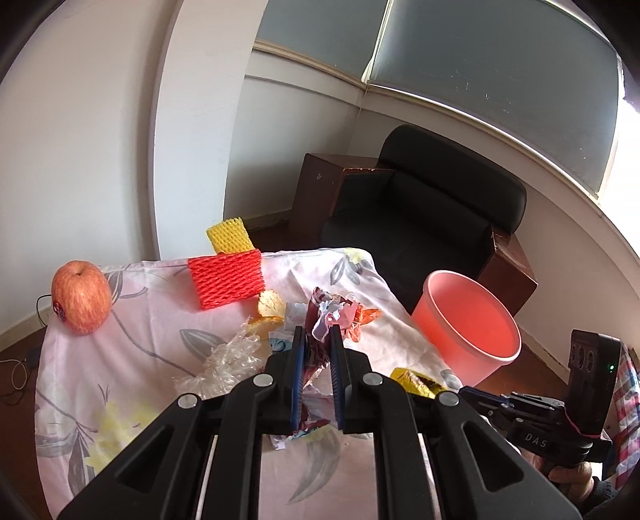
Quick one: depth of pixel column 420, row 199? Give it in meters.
1.060m from the camera.
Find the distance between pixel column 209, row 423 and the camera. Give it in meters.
It's roughly 0.062m from the lens.
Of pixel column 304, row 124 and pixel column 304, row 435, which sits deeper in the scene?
Pixel column 304, row 124, it's more distant.
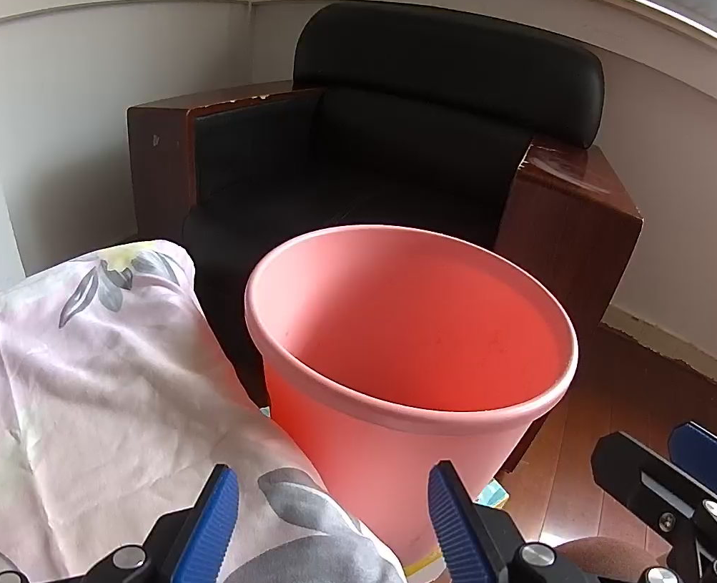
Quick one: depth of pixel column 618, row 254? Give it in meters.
0.494m from the camera.
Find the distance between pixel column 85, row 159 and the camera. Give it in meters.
It's roughly 1.013m from the lens.
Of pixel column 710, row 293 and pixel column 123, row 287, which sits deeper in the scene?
Pixel column 710, row 293, it's more distant.
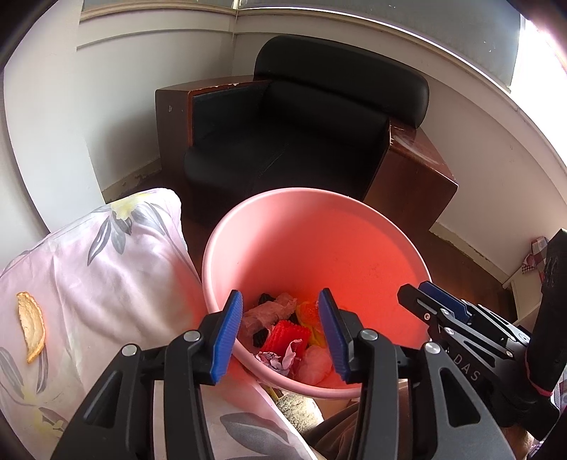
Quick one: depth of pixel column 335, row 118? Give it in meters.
0.764m from the camera.
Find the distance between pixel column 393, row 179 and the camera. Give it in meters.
It's roughly 0.400m from the lens.
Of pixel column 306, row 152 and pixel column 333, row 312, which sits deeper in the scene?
Pixel column 306, row 152, it's more distant.
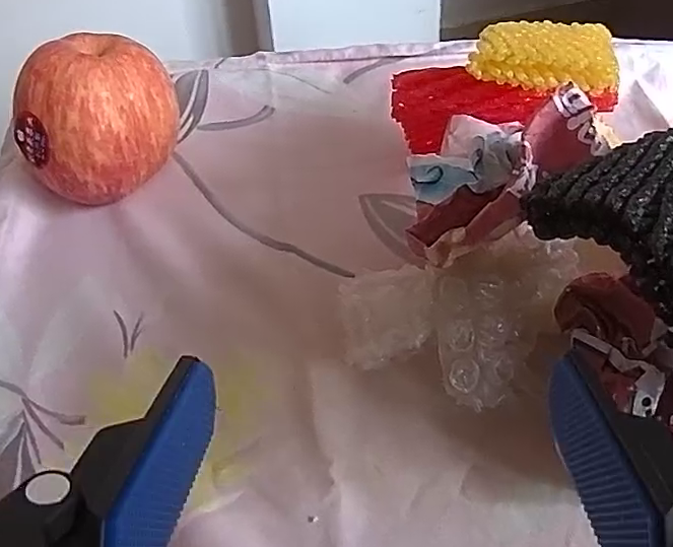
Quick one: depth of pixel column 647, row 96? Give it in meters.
0.308m from the camera.
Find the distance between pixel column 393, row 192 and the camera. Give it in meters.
It's roughly 0.280m from the lens.
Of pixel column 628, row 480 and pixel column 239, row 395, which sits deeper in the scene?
Pixel column 239, row 395, it's more distant.
